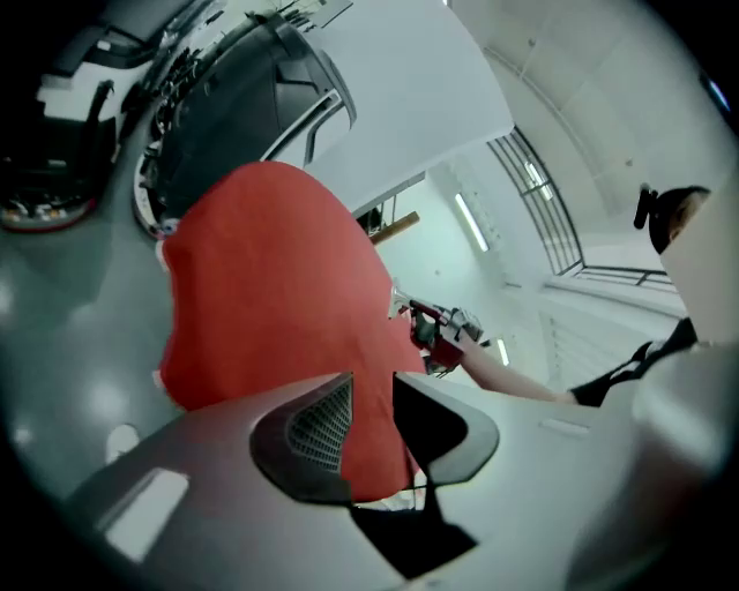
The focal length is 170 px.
Prompt: Distance of the table located at [267, 277] from camera < 9 cm? Format: JSON
Response: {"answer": false}

Prompt: What's the depth to the spot at pixel [455, 289] in centimetres? Format: JSON
Response: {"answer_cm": 341.6}

Prompt: what is distance between the spot at pixel [232, 184] and the table located at [267, 277]
Report lengths in centimetres. Format: JSON
Response: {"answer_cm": 13.7}

Prompt: When you look at this photo, can you tell me which of the two, the spot at pixel [314, 309] or the spot at pixel [439, 208], is positioned farther away from the camera that took it? Format: JSON
Response: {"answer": "spot at pixel [439, 208]"}

Prompt: Is the spot at pixel [368, 167] further back in the scene than the spot at pixel [289, 301]? Format: JSON
Response: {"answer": true}

Prompt: Which has more distance from the camera: the spot at pixel [373, 172] or the spot at pixel [232, 184]? Format: JSON
Response: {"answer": "spot at pixel [373, 172]"}

